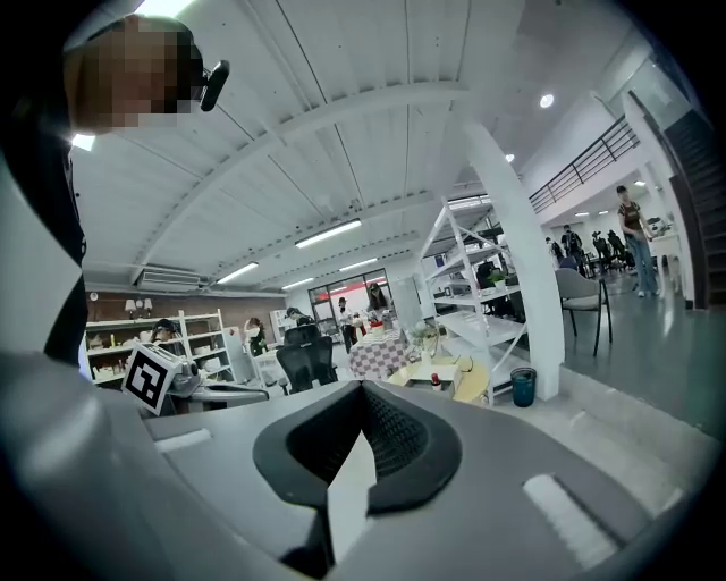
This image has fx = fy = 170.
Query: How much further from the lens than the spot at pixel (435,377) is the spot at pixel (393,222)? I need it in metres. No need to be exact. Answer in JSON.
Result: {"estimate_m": 3.0}
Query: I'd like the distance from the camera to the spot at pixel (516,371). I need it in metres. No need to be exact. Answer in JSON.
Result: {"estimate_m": 1.2}
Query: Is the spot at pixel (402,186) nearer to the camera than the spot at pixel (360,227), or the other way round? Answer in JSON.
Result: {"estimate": "spot at pixel (402,186)"}
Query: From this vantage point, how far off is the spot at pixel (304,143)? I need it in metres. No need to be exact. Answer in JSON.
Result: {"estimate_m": 1.3}
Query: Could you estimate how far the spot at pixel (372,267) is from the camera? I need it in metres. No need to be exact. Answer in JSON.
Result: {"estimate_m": 4.5}
